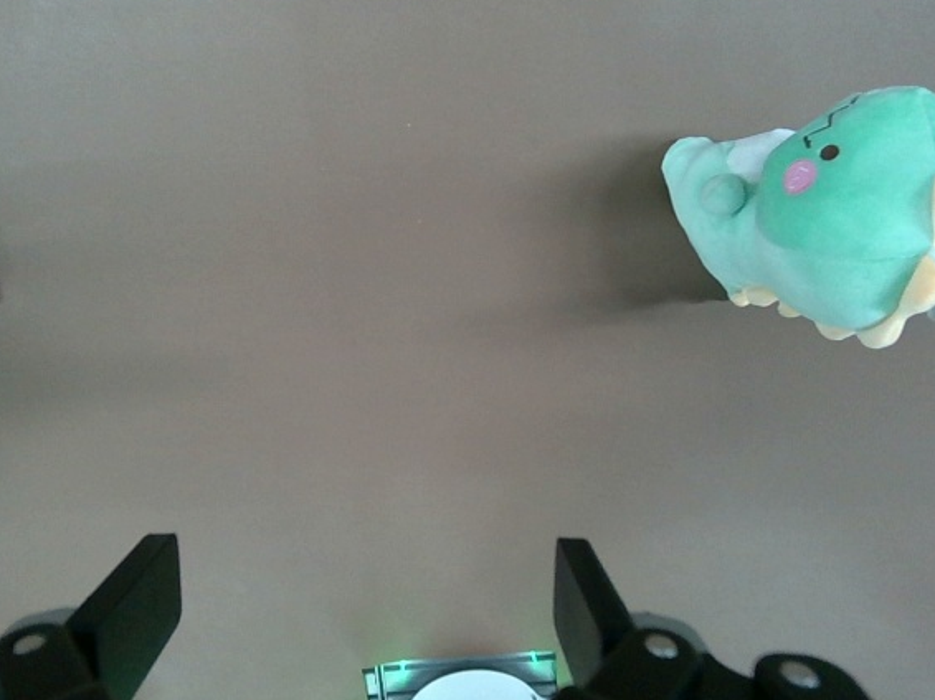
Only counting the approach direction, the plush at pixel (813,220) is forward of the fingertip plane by 6.7 in.
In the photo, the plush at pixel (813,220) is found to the right of the gripper.
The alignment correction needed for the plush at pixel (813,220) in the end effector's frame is 8.5 in to the right and 3.6 in up.
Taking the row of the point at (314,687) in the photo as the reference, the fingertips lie above it.
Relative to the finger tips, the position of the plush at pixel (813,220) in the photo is higher.
